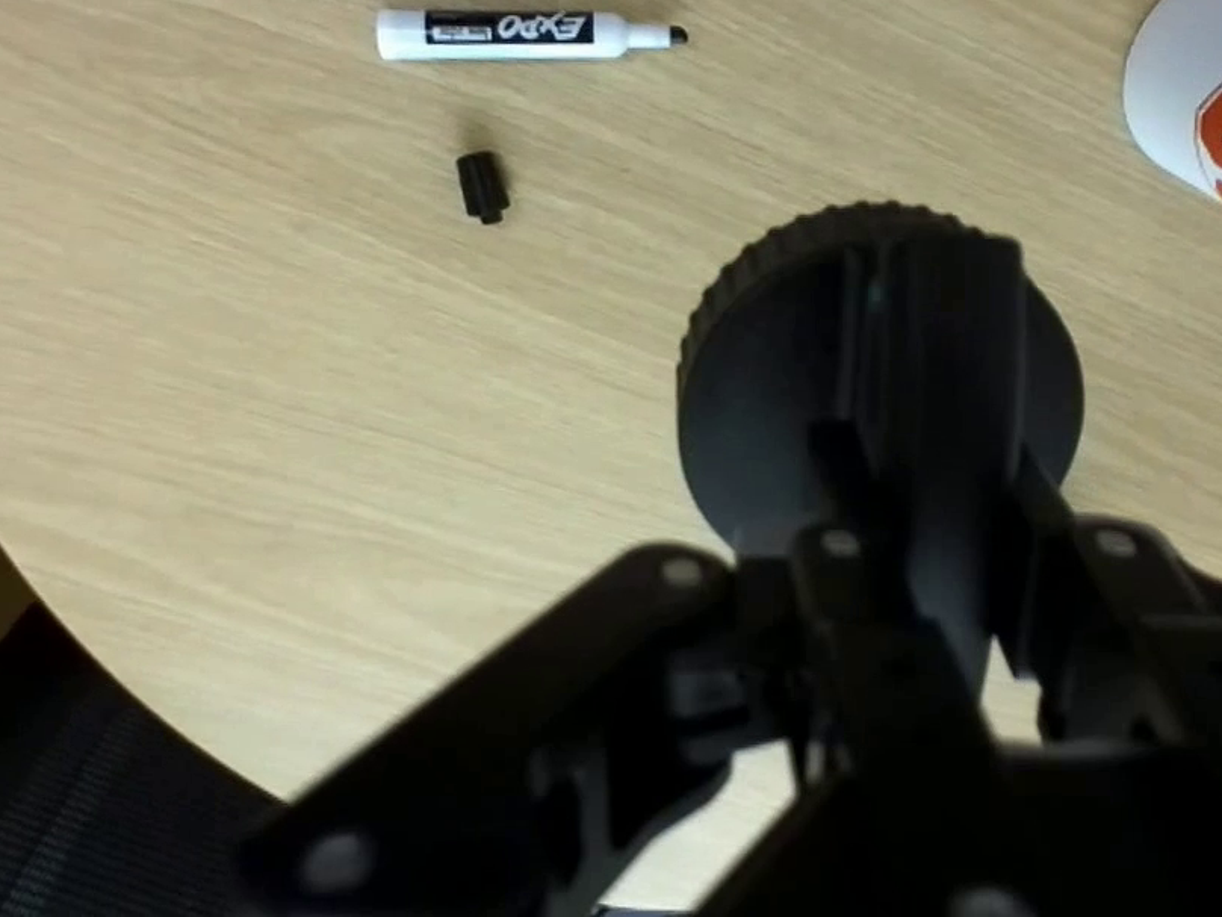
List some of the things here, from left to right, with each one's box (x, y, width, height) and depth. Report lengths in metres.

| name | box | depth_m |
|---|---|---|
| white dry-erase marker | [375, 9, 312, 52] | 0.427 |
| black marker cap | [457, 151, 53, 73] | 0.460 |

